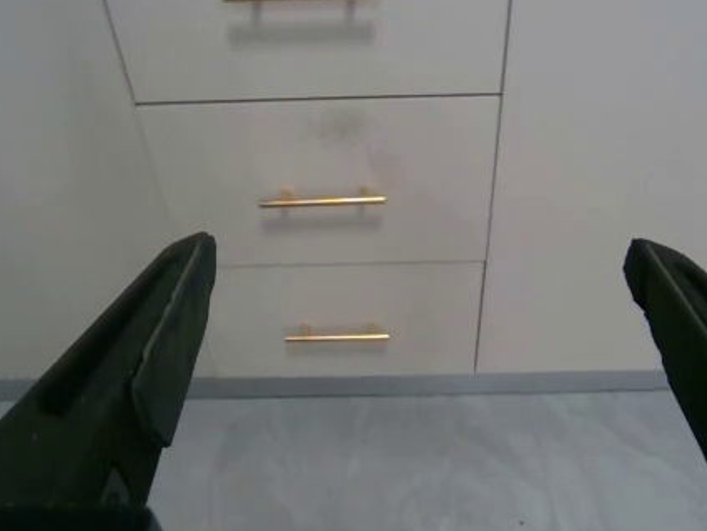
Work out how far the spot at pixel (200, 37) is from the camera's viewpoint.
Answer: 568 mm
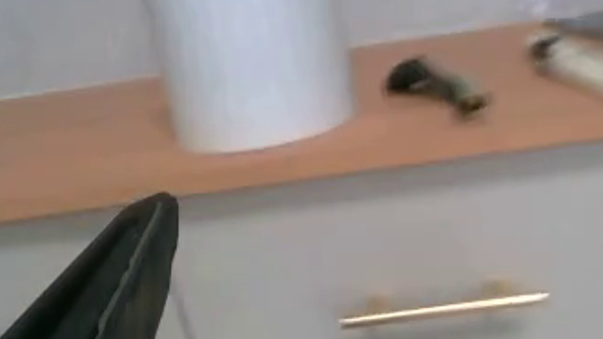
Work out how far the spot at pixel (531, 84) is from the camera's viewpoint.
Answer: 500 mm
